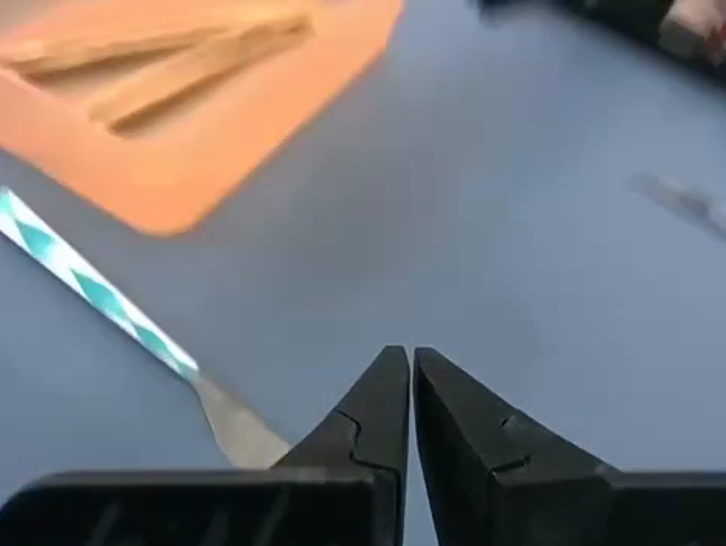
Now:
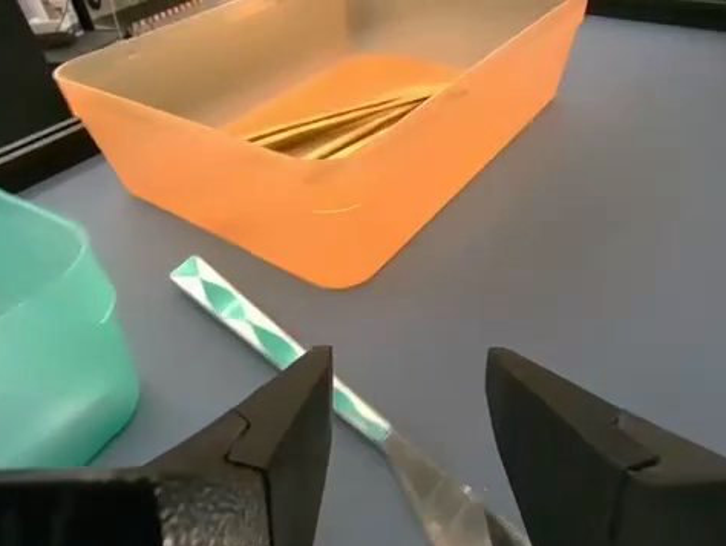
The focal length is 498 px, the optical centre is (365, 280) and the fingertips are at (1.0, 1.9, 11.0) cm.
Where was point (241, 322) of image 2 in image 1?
[61, 266]
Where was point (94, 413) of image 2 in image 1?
out of view
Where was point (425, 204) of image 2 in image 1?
[244, 159]
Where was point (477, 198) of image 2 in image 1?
[296, 151]
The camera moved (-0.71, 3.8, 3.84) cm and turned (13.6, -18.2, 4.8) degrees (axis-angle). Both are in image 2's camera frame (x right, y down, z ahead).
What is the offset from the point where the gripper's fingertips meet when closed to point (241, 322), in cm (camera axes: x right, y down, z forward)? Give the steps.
Match in image 1: (61, 266)
Lens distortion: small
Without the rotation = (61, 266) rotated by (-13.6, 18.2, -4.8) degrees = (248, 398)
Disparity in y = 398 - 322 = 76 px
Pixels from centre = 398 - 280 = 118 px
Depth = (focal length × move down - pixels from centre × move ahead) / disparity = (498 × 3.8 - 118 × 3.84) / 76 = (1892.4 - 453.12) / 76 = 1439.28 / 76 = 18.9 cm
Right of the camera = (x - centre x) × depth / focal length = (241 - 365) × 18.9 / 498 = -4.7 cm
Down from the camera = (y - centre y) × depth / focal length = (322 - 280) × 18.9 / 498 = 1.6 cm
From the fingertips = (right, down, depth) - fingertips = (-4.7, 1.6, 18.9) - (1.0, 1.9, 11.0) = (-5.7, -0.3, 7.9) cm
If I closed now, would that point be between the fingertips? no
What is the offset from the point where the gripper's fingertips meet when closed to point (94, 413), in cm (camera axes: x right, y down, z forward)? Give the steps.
Match in image 1: out of view, so can't triangulate
Estimated depth ≈ 15.2 cm
Right of the camera = (x - centre x) × depth / focal length = (94 - 365) × 15.2 / 498 = -8.3 cm
Down from the camera = (y - centre y) × depth / focal length = (413 - 280) × 15.2 / 498 = 4.1 cm
From the fingertips = (right, down, depth) - fingertips = (-8.3, 4.1, 15.2) - (1.0, 1.9, 11.0) = (-9.3, 2.2, 4.2) cm
If I closed now, would that point be between the fingertips? no
